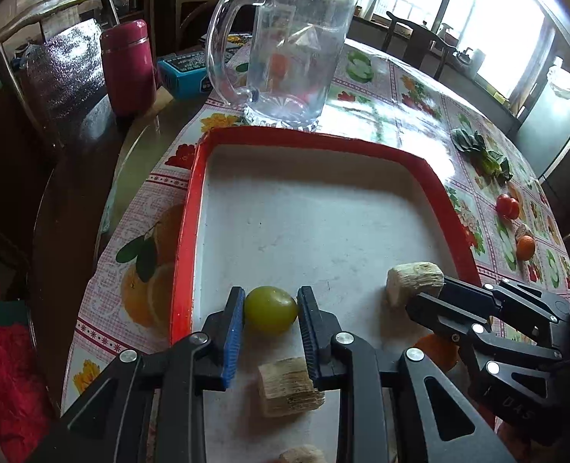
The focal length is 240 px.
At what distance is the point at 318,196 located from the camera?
0.578 ft

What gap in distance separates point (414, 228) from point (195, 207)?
173 mm

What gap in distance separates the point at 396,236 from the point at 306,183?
3.27 inches

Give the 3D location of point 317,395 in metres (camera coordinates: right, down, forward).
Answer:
(0.016, 0.073, 0.087)

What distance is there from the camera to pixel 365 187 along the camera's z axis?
192 millimetres

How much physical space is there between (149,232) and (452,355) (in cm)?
20.4

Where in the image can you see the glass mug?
[294,54]

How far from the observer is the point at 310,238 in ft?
0.515

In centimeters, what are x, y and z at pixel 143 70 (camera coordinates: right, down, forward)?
(-17.6, -20.7, 20.7)

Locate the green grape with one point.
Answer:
[270, 310]

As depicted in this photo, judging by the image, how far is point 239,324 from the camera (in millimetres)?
100

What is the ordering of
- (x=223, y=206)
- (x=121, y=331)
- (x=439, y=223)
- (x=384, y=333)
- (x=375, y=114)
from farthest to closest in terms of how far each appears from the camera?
(x=375, y=114), (x=439, y=223), (x=223, y=206), (x=384, y=333), (x=121, y=331)

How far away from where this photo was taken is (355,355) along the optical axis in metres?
0.070

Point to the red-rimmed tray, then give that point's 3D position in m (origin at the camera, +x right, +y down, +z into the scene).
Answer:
(184, 249), at (-0.050, 0.009, 0.110)

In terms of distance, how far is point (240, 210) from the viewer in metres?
0.157

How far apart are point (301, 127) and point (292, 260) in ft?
0.472

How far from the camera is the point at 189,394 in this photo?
0.051 metres

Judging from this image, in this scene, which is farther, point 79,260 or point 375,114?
point 375,114

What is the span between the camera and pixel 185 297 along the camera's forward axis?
0.103m

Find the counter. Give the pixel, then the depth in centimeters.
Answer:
(397, 96), 30.2 centimeters

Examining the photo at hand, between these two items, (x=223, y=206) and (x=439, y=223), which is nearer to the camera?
(x=223, y=206)
